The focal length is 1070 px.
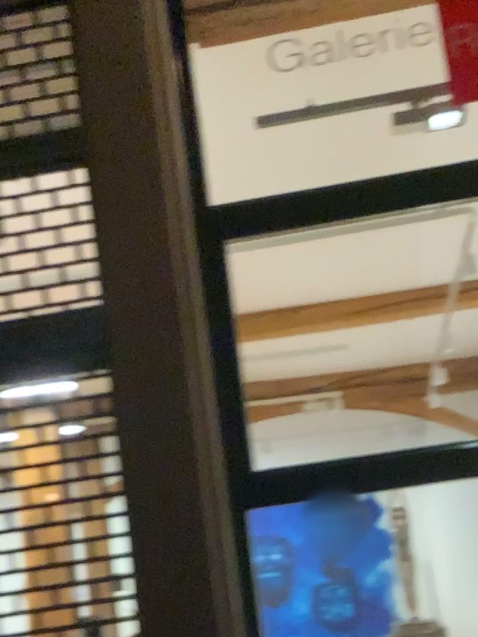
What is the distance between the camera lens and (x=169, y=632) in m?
2.89

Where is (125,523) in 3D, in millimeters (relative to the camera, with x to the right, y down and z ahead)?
(-324, 583, 3020)

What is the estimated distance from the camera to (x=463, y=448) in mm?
3095

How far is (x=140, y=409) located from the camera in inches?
121

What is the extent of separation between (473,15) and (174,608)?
2.03m

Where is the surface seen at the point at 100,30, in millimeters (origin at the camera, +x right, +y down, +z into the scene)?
(-426, -882, 3400)

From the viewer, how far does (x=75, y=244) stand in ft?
10.8

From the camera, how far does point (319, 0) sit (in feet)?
12.6

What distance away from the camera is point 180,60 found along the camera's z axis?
11.2 feet

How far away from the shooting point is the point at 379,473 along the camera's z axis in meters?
3.10

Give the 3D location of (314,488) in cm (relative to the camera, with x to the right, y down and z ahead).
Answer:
(22, 50, 310)

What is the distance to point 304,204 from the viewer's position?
333cm

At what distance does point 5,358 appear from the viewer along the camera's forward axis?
3337mm
